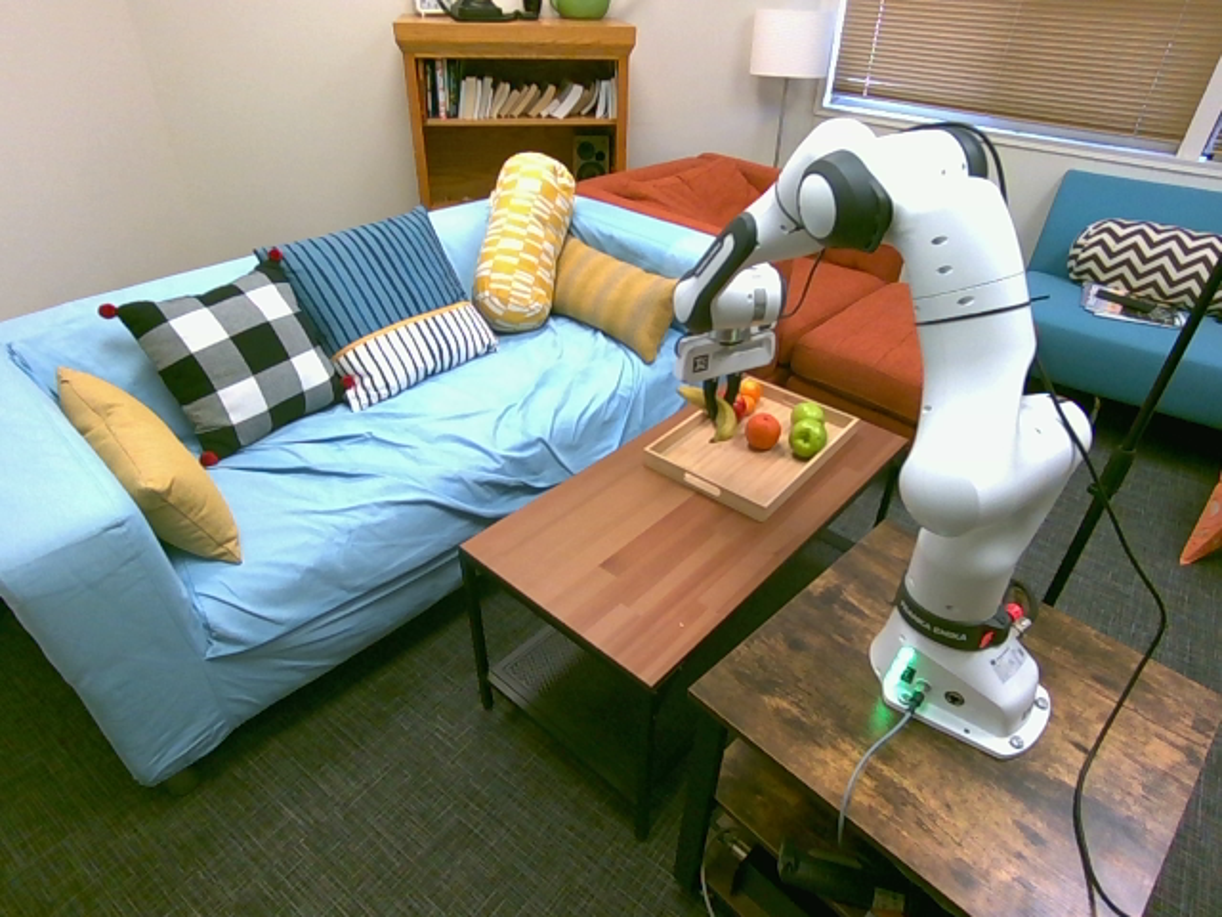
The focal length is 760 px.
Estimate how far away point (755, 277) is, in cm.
118.5
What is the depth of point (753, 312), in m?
1.191
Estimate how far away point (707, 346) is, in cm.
132.8
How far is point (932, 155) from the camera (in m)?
0.803
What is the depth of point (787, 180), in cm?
95.6
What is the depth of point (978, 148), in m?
0.824
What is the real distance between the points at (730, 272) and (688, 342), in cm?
25.9
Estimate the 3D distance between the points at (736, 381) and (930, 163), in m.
0.636
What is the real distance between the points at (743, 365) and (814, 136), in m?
0.527
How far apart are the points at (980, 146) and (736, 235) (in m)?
0.317
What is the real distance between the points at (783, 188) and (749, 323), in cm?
27.7
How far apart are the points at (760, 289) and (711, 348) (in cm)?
17.7
